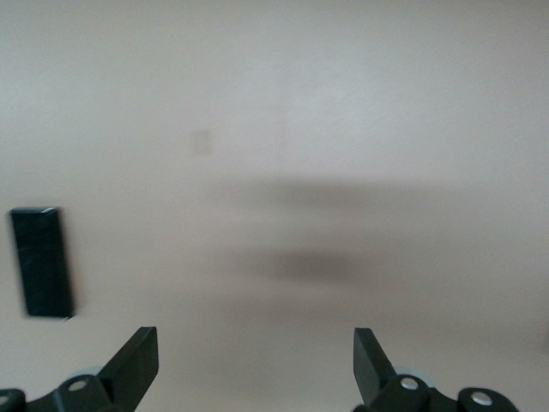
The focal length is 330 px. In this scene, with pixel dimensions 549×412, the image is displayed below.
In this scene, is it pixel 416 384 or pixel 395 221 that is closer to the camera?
pixel 416 384

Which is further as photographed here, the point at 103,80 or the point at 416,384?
the point at 103,80

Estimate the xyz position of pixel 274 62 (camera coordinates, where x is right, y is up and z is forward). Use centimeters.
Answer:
(-0.3, 16.3, 36.5)

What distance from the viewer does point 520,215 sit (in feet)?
1.178

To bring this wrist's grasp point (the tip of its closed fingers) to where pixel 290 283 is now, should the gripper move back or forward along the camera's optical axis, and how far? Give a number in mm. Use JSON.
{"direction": "forward", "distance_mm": 249}

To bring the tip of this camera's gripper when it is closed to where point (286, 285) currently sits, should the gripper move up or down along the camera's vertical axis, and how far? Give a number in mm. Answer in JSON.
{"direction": "down", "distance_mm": 32}

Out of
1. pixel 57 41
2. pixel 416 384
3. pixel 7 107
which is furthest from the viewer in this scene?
pixel 7 107

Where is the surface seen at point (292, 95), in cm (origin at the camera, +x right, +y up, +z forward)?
(1.7, 12.7, 37.0)

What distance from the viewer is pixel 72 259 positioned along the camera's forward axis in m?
0.454

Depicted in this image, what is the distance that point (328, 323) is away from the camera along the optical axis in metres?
0.416

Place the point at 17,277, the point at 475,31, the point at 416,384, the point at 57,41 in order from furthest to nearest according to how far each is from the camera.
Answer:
1. the point at 17,277
2. the point at 57,41
3. the point at 475,31
4. the point at 416,384

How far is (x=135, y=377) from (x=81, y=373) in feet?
1.537

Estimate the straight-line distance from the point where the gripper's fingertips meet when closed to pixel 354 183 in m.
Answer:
0.253

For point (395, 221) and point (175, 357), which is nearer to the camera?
point (395, 221)

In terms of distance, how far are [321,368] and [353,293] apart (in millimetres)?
114

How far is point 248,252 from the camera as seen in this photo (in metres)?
0.413

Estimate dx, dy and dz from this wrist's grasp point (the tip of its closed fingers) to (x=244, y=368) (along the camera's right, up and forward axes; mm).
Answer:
(-33, -152, 282)

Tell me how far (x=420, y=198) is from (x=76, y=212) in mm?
433

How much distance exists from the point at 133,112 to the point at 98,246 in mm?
186

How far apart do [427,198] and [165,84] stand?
12.90 inches

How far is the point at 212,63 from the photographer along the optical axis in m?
0.375

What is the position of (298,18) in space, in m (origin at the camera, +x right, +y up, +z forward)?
(0.023, 0.205, 0.353)

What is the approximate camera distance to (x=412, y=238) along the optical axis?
381mm

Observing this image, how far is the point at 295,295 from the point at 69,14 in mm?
431

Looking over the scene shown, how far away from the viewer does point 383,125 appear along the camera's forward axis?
362 mm

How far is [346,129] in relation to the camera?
0.368 meters

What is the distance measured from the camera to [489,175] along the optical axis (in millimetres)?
356
